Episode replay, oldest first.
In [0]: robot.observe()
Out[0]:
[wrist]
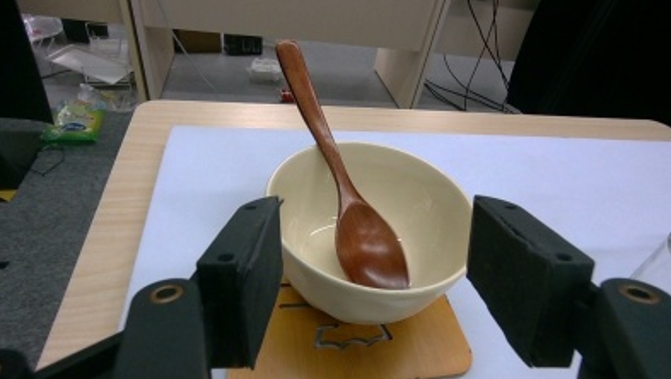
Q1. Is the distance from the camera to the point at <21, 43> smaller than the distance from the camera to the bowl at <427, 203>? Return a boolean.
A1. false

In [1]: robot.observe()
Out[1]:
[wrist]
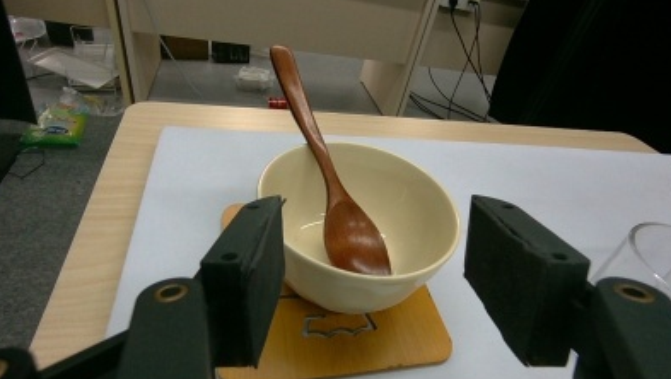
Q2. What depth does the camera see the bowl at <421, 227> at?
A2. about 25.2 cm

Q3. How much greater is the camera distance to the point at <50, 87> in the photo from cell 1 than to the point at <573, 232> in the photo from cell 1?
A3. about 123.9 cm

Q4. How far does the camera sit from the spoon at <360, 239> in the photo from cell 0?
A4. about 22.0 cm

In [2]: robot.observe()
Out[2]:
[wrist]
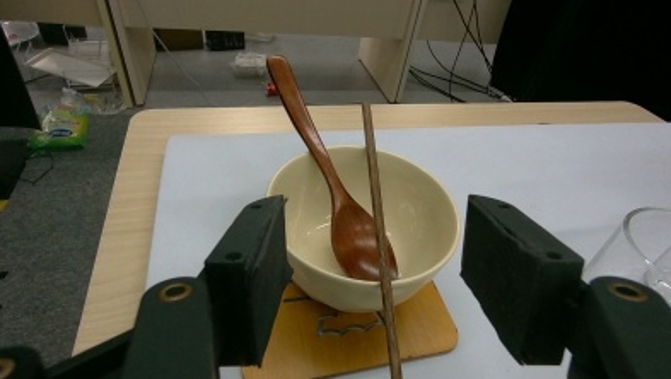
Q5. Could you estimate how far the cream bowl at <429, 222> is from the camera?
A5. about 25.7 cm

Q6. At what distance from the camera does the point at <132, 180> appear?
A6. about 34.9 cm

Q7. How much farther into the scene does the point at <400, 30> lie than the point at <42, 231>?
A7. about 62.0 cm

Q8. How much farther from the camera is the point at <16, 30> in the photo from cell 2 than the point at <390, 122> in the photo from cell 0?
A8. 133.9 cm

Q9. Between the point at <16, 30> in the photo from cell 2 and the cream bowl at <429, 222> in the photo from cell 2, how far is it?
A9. about 234.3 cm

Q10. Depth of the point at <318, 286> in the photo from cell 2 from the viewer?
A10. about 20.0 cm

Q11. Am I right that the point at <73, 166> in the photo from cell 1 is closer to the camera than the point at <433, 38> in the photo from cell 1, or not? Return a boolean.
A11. true

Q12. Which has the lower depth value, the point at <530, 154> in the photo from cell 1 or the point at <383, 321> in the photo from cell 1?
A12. the point at <383, 321> in the photo from cell 1

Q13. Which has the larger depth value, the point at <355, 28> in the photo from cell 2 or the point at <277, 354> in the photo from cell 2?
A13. the point at <355, 28> in the photo from cell 2

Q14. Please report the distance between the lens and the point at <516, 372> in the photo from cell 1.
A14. about 22.4 cm

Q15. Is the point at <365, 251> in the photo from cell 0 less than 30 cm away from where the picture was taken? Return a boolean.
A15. true

